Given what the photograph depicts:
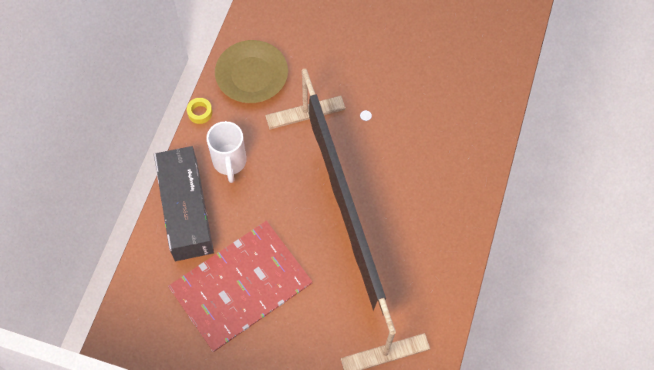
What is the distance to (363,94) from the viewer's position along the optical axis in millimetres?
1788

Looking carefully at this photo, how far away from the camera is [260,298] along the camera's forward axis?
1602mm

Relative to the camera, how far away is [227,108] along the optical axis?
5.813 ft

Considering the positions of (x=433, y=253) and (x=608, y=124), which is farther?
(x=608, y=124)

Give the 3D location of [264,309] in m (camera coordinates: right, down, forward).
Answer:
(-0.115, 0.228, 1.594)

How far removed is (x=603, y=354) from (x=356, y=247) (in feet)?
3.744

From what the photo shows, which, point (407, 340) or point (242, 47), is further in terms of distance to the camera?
point (242, 47)

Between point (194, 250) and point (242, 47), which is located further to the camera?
point (242, 47)

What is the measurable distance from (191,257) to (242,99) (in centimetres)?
34.6

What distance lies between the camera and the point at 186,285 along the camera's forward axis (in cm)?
161.0

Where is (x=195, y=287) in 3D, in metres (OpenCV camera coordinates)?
(-0.243, 0.189, 1.609)

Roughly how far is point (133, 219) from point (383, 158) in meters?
1.011

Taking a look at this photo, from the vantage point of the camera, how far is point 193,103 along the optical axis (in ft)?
5.753

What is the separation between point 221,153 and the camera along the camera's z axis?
1.624m

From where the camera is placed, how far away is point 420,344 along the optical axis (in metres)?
1.568

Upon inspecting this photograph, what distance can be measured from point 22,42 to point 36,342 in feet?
2.639

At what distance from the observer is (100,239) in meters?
2.391
